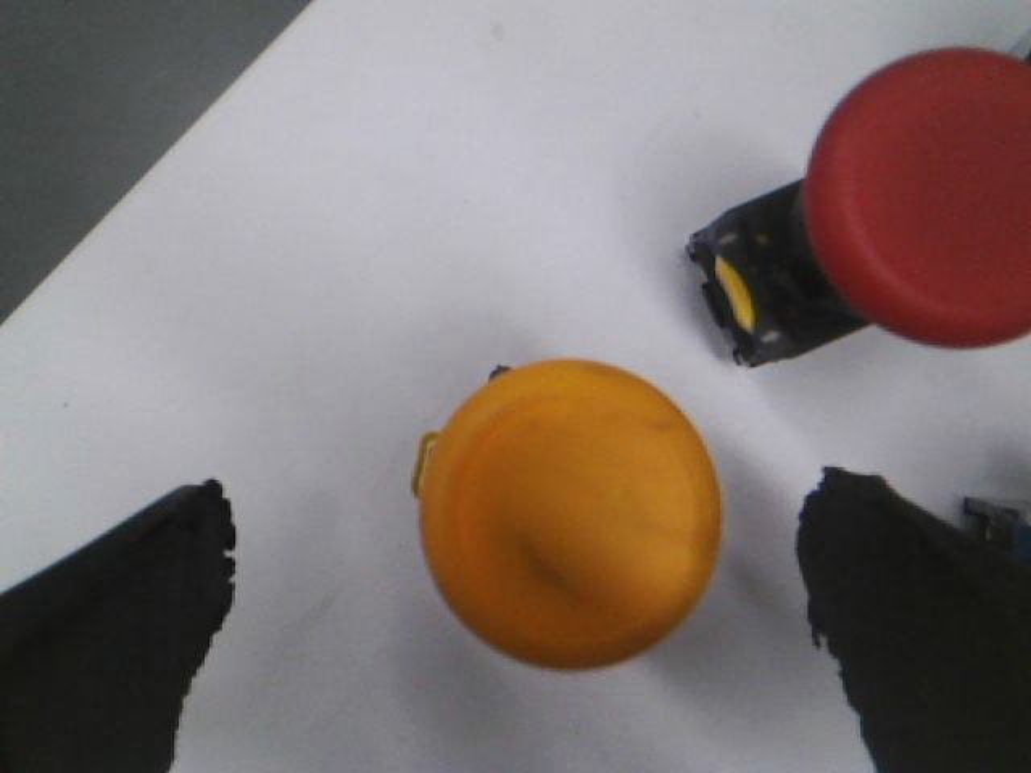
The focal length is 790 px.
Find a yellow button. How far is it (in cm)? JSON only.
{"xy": [571, 490], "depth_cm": 9.8}
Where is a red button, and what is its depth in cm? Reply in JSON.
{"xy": [919, 177], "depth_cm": 10.1}
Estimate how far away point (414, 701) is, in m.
0.169
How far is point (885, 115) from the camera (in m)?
0.102
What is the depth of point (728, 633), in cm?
17.0
